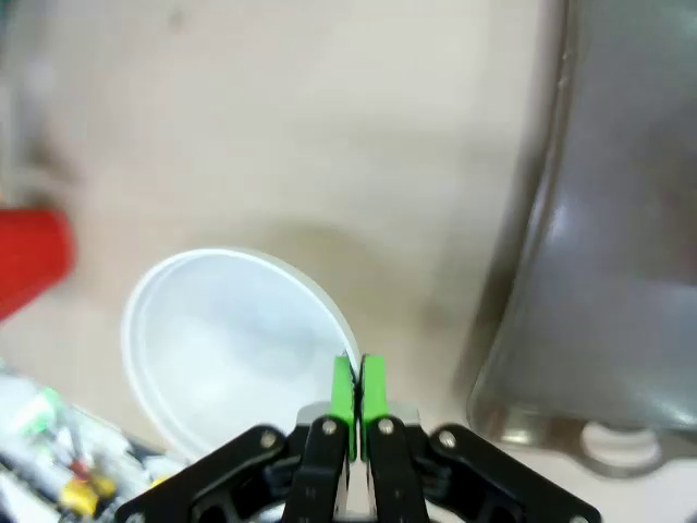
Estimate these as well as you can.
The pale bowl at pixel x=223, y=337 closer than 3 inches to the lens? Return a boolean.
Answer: false
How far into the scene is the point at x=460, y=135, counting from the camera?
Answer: The depth is 20.1 centimetres.
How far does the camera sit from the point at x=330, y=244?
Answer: Approximately 22.9 centimetres.
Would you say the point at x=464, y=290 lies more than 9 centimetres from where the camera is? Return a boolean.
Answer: true
